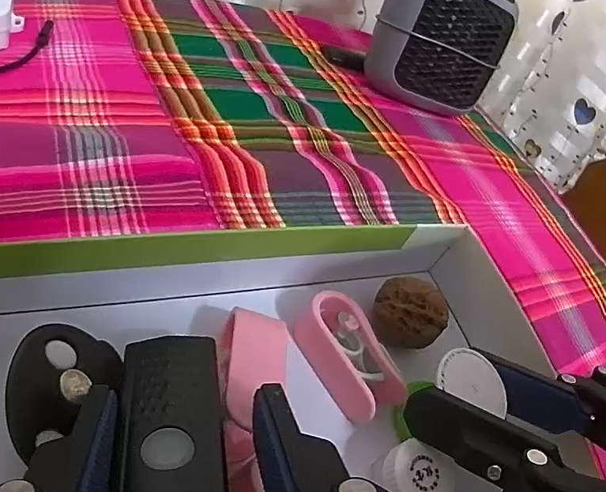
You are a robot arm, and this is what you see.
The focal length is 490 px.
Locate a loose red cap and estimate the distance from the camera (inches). Not found.
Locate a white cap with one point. [419, 472]
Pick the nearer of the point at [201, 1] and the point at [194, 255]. The point at [194, 255].
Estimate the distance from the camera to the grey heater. Approximately 13.4 inches.
